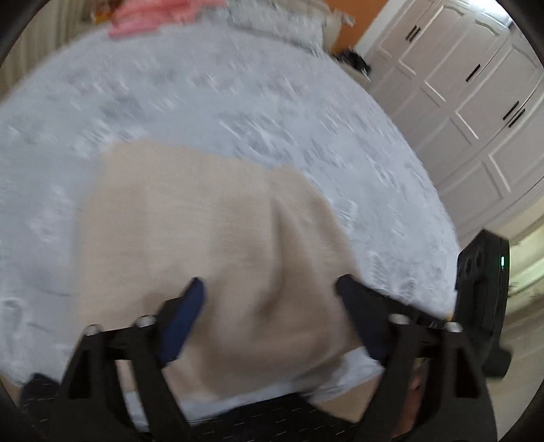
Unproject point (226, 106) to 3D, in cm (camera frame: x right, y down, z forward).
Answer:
(-9.0, -23.0, 36.9)

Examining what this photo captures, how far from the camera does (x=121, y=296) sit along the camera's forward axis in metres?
0.154

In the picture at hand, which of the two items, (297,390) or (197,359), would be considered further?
(297,390)

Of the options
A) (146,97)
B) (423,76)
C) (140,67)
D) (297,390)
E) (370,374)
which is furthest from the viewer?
(423,76)

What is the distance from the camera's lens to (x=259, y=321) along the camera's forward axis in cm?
18.4

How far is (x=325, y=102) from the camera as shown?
58.5cm

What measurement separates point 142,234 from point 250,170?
163mm

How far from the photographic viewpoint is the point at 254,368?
0.163 m

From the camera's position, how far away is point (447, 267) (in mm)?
428

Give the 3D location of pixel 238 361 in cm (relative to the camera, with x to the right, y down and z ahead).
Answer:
(-3.1, 13.1, 16.2)

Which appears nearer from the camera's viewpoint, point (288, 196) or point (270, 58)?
point (288, 196)

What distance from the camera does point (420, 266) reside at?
0.365 metres

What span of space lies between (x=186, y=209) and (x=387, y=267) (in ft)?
1.070

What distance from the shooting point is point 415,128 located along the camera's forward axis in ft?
4.134

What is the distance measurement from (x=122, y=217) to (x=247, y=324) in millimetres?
175

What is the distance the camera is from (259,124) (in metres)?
0.374

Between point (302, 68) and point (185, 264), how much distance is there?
94.1cm

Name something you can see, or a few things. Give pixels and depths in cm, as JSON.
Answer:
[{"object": "grey butterfly bedspread", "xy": [238, 102], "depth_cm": 39.2}, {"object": "beige knitted sweater", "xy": [211, 231], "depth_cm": 22.5}]
